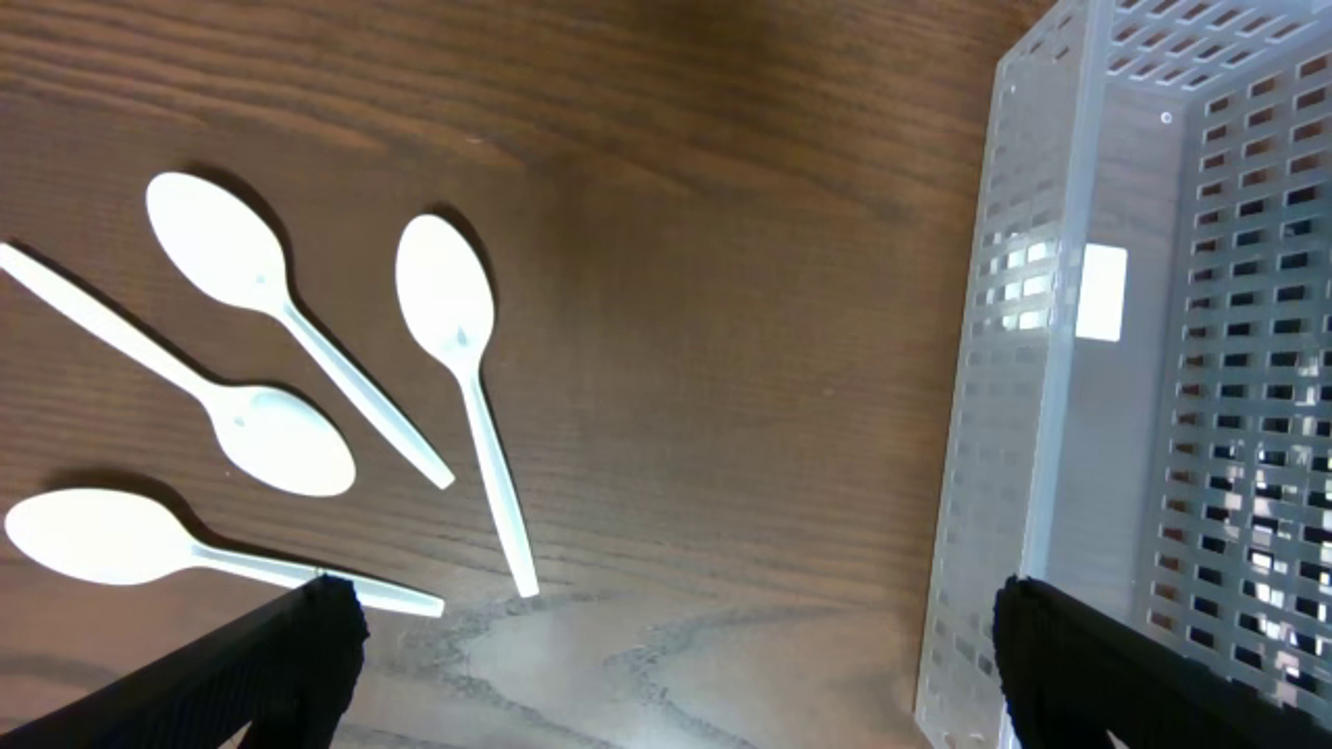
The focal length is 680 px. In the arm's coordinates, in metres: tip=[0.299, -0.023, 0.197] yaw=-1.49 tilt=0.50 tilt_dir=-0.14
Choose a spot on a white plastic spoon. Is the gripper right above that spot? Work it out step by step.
White plastic spoon: at (219, 242)
Spot straight below the gripper: (612, 464)
Gap right in the image ≈ -0.165 m
Gap up in the image ≈ 0.094 m
Image right, in the arm's axes = (cos(yaw), sin(yaw)) = (cos(-1.49), sin(-1.49)) = (0.081, -0.997)
Image up, in the arm's axes = (-sin(yaw), cos(yaw)) = (0.997, 0.081)
Move = gap right · image right + gap up · image up = -0.165 · (0.081, -0.997) + 0.094 · (0.997, 0.081) = (0.080, 0.172) m
Goal = tip + move = (0.299, -0.023) + (0.080, 0.172) = (0.379, 0.149) m
Length of the move = √(0.080² + 0.172²) = 0.190 m
Lined up (within 0.02 m)? 0.190 ≥ 0.02, so no
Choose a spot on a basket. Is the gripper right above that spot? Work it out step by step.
Basket: at (1139, 479)
Spot straight below the gripper: (612, 464)
Gap right in the image ≈ 0.255 m
Gap up in the image ≈ -0.008 m
Image right, in the arm's axes = (cos(yaw), sin(yaw)) = (cos(-1.49), sin(-1.49)) = (0.081, -0.997)
Image up, in the arm's axes = (-sin(yaw), cos(yaw)) = (0.997, 0.081)
Move = gap right · image right + gap up · image up = 0.255 · (0.081, -0.997) + (-0.008) · (0.997, 0.081) = (0.013, -0.255) m
Goal = tip + move = (0.299, -0.023) + (0.013, -0.255) = (0.312, -0.278) m
Length of the move = √(0.013² + (-0.255)²) = 0.255 m
Lined up (within 0.02 m)? 0.255 ≥ 0.02, so no
